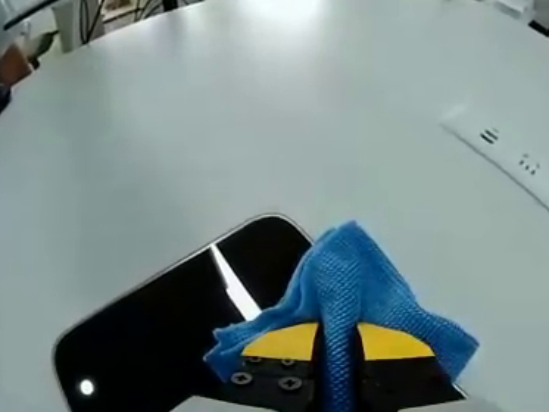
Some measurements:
Estimate depth: the blue cleaning cloth near column 340, row 297. Don't use digits.

Twelve centimetres

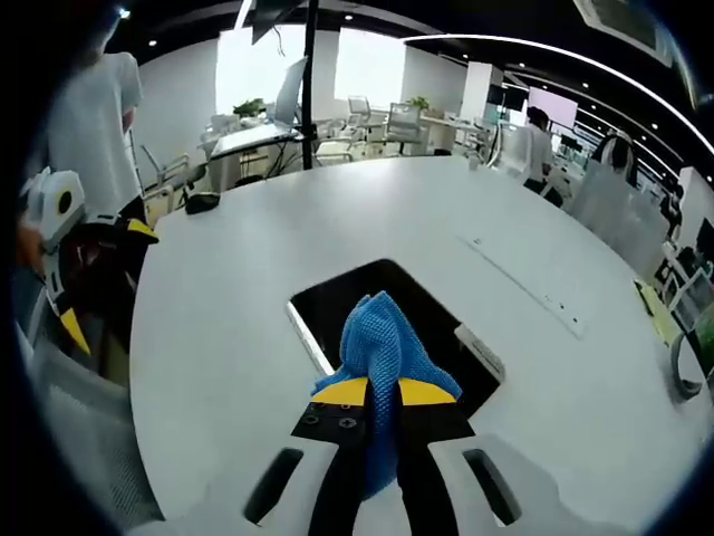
Estimate depth: the blue cloth near column 383, row 347. Don't use digits.

Twelve centimetres

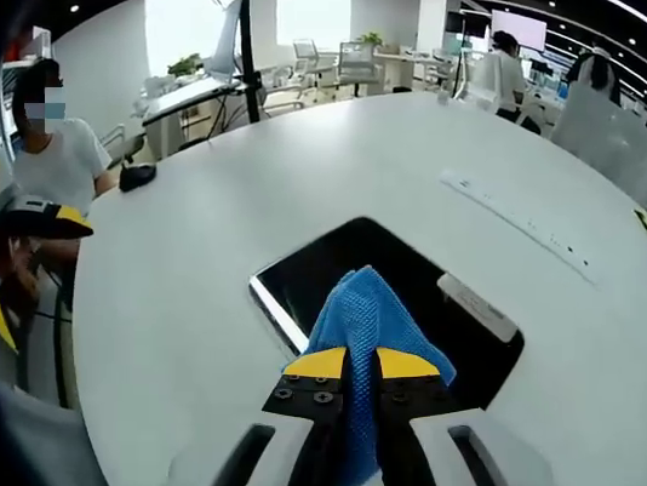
Estimate depth: the point at column 192, row 93. Don't use digits.

Fifty-six centimetres

